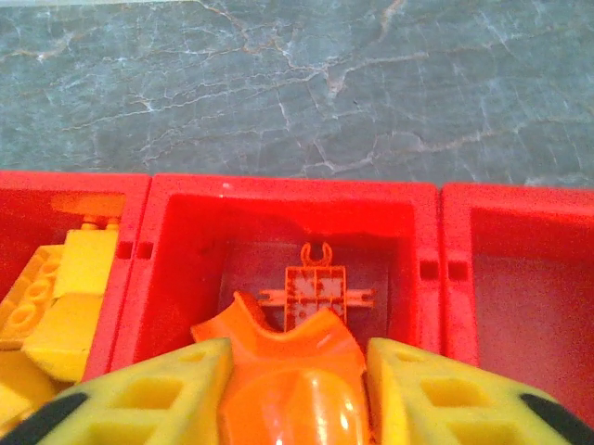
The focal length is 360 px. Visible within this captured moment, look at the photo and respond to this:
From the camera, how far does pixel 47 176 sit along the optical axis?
16.6cm

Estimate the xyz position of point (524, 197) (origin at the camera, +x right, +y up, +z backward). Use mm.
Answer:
(84, 8, -135)

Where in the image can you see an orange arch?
(295,357)

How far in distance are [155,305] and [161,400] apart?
8.1cm

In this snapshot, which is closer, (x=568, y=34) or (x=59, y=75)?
(x=568, y=34)

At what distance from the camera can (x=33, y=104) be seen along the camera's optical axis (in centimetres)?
28.2

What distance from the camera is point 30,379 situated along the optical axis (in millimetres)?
174

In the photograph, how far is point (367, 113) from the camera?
0.24m

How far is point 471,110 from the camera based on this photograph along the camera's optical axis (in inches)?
9.24

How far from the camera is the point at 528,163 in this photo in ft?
0.72

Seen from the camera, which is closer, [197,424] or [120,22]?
[197,424]

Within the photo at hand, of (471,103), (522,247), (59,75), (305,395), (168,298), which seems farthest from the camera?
(59,75)

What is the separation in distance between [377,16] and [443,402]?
274mm

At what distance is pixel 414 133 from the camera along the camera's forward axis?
0.770ft

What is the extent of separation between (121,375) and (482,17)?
30.5 centimetres

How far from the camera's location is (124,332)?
138mm

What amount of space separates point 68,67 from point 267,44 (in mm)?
164

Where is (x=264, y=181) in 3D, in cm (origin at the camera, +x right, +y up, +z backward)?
(-1.5, 1.6, -15.1)
